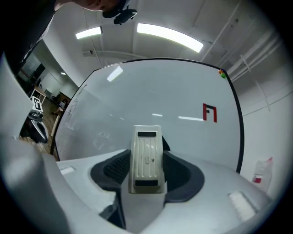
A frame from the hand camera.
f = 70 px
**Question:** Depth reading at the eraser at (x=146, y=155)?
[A] 0.094 m
[B] 0.193 m
**Answer:** [A] 0.094 m

**Question:** For the log: distance between the surface at (x=150, y=179) and the eraser at (x=146, y=155)?
[A] 0.016 m
[B] 0.034 m
[C] 0.008 m
[D] 0.073 m
**Answer:** [B] 0.034 m

**Question:** depth from camera for the surface at (x=159, y=141)
[A] 0.102 m
[B] 0.208 m
[C] 0.050 m
[D] 0.025 m
**Answer:** [A] 0.102 m

**Question:** What's the distance to the surface at (x=150, y=179) from the camera position?
[A] 0.033 m
[B] 0.050 m
[C] 0.022 m
[D] 0.075 m
**Answer:** [D] 0.075 m

